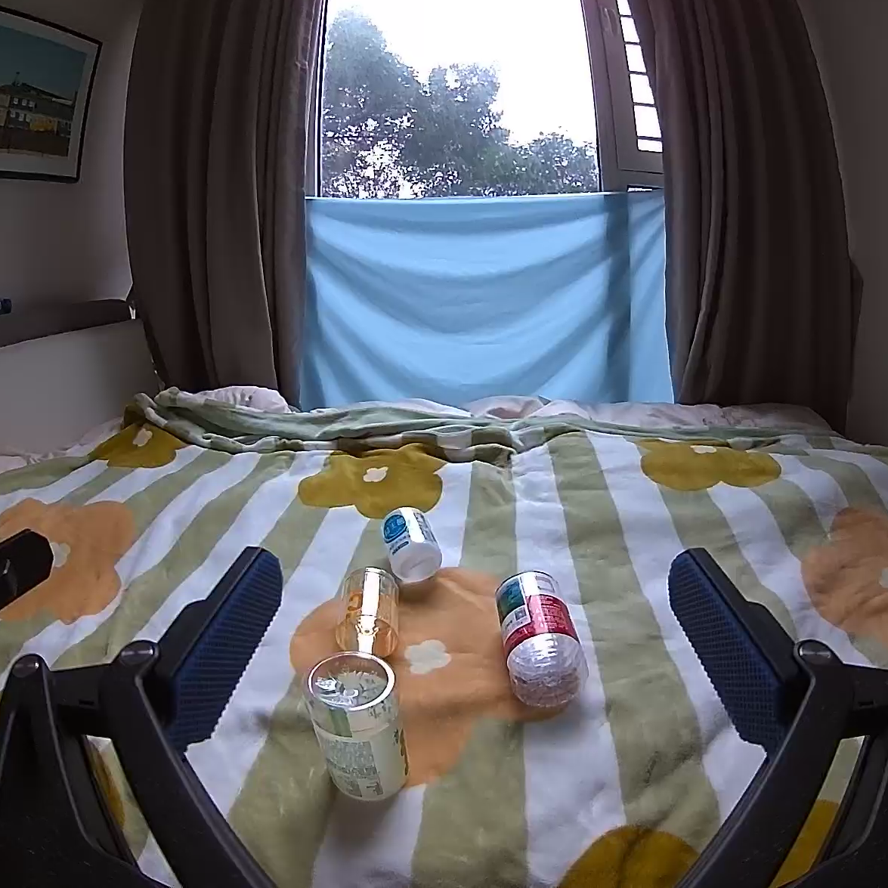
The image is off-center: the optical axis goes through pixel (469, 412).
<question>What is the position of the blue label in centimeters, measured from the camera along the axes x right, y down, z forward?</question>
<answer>[-6.7, 13.6, 50.2]</answer>
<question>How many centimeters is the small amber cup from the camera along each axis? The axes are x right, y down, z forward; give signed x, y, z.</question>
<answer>[-9.5, 17.8, 40.1]</answer>
